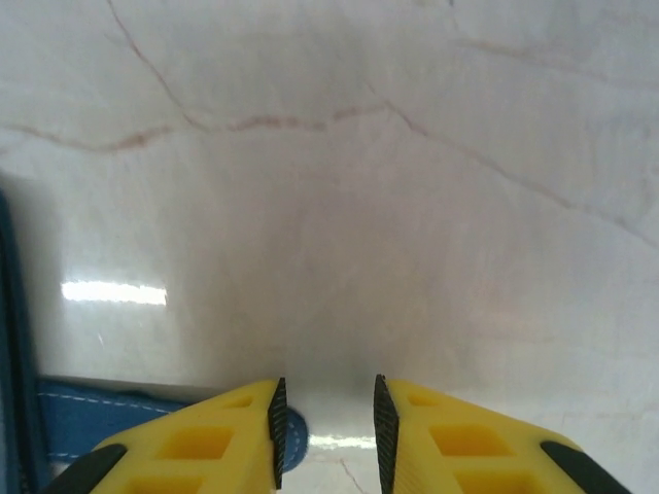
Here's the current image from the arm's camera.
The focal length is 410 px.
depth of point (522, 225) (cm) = 8.6
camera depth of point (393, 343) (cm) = 9.3
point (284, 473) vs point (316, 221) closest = point (316, 221)
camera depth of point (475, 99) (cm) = 7.5
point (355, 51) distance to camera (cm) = 7.0
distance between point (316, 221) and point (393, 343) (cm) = 3.4
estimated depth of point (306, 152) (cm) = 7.5
